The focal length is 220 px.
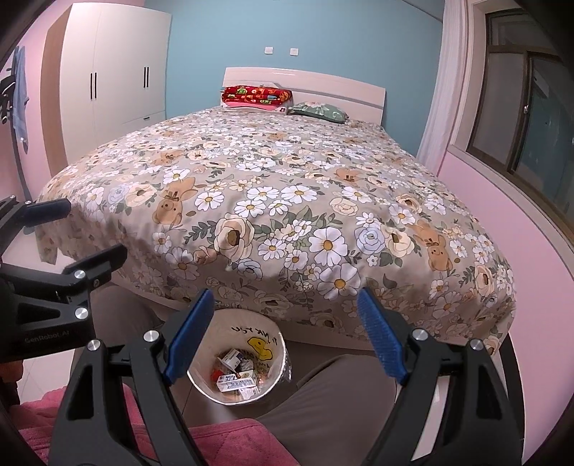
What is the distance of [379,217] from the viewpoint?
1.514ft

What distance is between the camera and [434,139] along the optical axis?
165.1 centimetres

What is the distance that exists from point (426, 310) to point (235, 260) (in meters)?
0.425

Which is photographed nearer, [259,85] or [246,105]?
[246,105]

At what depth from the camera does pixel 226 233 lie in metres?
0.408

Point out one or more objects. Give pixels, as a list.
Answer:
- white wardrobe (118, 72)
- window (520, 118)

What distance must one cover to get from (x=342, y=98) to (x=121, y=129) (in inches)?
93.73

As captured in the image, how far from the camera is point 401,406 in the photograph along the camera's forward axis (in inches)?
1.84

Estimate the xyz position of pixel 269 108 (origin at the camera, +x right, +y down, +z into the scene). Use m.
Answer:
(-0.131, -1.137, 1.748)

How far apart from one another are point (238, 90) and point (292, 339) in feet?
6.560

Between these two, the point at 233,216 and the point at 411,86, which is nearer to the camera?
the point at 233,216

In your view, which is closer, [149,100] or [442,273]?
[442,273]

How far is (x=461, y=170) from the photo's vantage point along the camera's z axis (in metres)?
1.359

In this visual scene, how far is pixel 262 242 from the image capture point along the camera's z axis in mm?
416

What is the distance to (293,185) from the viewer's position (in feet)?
1.710

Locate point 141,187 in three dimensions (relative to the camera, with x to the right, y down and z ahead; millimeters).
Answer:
(-367, -123, 469)

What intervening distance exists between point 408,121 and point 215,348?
2.606 m

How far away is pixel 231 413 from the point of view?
1.677ft
